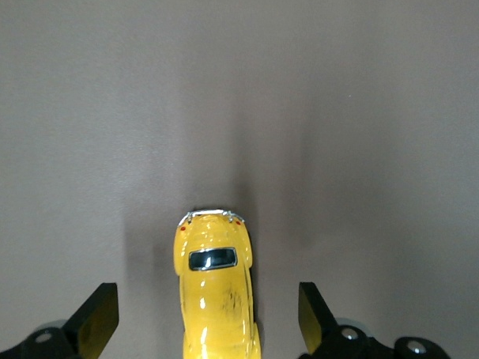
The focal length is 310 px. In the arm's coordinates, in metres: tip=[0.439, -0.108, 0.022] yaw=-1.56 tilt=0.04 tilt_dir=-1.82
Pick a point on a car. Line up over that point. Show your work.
Car: at (214, 288)
Where the gripper would land: (209, 288)
Offset right in the picture ≈ 0.003 m
Offset up in the picture ≈ 0.003 m
Picture right, in the arm's axes = (cos(yaw), sin(yaw)) = (cos(-1.56), sin(-1.56)) = (0.011, -1.000)
Picture up, in the arm's axes = (-sin(yaw), cos(yaw)) = (1.000, 0.011)
Move = offset right · picture right + offset up · picture up = 0.003 · (0.011, -1.000) + 0.003 · (1.000, 0.011) = (0.003, -0.003) m
New position = tip + move = (0.439, -0.108) + (0.003, -0.003) = (0.442, -0.111) m
Length of the move = √(0.003² + (-0.003)²) = 0.004 m
Already lined up (within 0.02 m)? 0.004 < 0.02, so yes
